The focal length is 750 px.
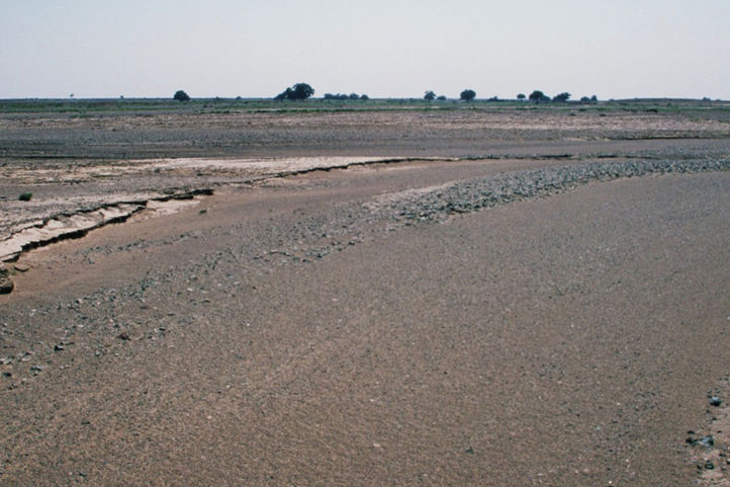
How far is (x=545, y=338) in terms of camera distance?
7567 millimetres

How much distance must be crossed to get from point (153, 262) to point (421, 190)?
8886 millimetres

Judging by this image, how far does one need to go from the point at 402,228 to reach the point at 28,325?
6920mm

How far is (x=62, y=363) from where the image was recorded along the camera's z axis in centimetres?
677

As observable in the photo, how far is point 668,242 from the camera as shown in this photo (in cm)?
1202

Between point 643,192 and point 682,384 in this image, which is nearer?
point 682,384

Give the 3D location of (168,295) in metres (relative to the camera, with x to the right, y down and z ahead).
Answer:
(-2.39, 0.62, 8.97)

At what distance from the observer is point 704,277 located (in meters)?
9.90

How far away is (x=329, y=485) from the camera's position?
15.9 ft

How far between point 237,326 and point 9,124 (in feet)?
160

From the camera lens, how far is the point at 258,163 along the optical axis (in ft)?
82.9

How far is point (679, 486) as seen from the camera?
481 cm

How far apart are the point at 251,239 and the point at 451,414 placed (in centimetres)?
706

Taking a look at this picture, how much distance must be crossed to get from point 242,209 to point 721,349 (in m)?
10.6

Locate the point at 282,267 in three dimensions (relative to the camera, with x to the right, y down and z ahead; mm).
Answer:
(-1152, 335, 10350)

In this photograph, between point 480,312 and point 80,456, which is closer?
point 80,456

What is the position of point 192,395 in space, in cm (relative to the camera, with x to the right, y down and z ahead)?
(-142, 125, 613)

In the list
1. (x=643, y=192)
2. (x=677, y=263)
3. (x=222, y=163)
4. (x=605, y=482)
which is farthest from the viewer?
(x=222, y=163)

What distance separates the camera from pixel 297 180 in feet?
68.4

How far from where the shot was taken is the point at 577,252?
1126 cm

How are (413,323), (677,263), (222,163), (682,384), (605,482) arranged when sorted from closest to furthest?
(605,482) → (682,384) → (413,323) → (677,263) → (222,163)

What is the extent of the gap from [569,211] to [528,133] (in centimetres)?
2921

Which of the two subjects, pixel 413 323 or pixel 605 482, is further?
pixel 413 323
